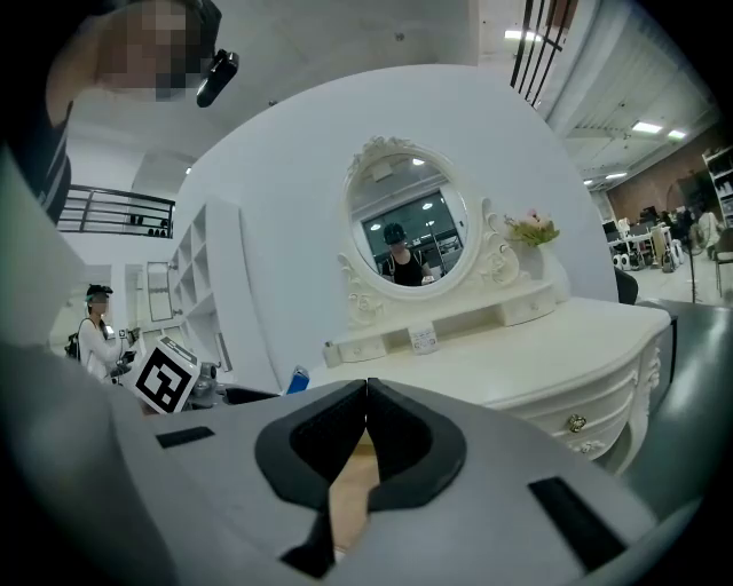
**How much more distant than the point at (392, 340) is the point at (209, 327)? Report lengths in m. Format: JSON**
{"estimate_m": 0.574}

**Given the point at (371, 174) and the point at (373, 381), return the one farther from the camera. Format: JSON**
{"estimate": "point at (371, 174)"}

**Estimate the distance from the camera to the point at (211, 243). Report lengths in m. Format: JSON**
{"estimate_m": 0.785}

**Given the point at (439, 319) and the point at (307, 205), return the one closer to the camera. Format: JSON**
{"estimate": "point at (439, 319)"}

**Measure the straight-line distance from the point at (211, 243) to the point at (439, 319). Report lengths in m. Format: JSON**
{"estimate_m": 1.216}

